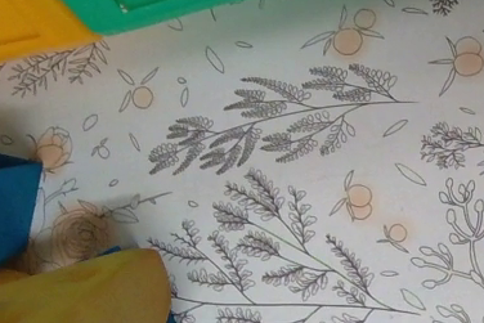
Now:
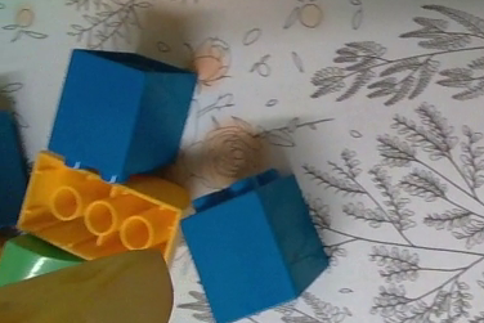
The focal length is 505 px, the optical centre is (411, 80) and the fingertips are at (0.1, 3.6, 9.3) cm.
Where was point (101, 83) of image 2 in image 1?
out of view
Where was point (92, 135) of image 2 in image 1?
out of view
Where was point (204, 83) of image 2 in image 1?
[49, 170]
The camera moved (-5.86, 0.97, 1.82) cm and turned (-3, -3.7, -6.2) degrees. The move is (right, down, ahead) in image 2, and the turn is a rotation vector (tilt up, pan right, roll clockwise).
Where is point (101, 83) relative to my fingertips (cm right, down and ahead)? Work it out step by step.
Match in image 1: out of view, so can't triangulate
Depth by eye ~ 17.6 cm
Right of the camera ~ -11.0 cm
Down from the camera ~ 0.1 cm
Offset = (right, down, depth) - fingertips = (-11.0, 0.1, 17.6) - (0.1, 3.6, 9.3) = (-11.1, -3.5, 8.3) cm
Between the fingers? no
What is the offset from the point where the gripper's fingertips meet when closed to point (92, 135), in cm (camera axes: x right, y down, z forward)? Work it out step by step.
Match in image 1: out of view, so can't triangulate
Depth by eye ~ 17.6 cm
Right of the camera ~ -11.3 cm
Down from the camera ~ 1.9 cm
Offset = (right, down, depth) - fingertips = (-11.3, 1.9, 17.6) - (0.1, 3.6, 9.3) = (-11.4, -1.7, 8.3) cm
Between the fingers? no
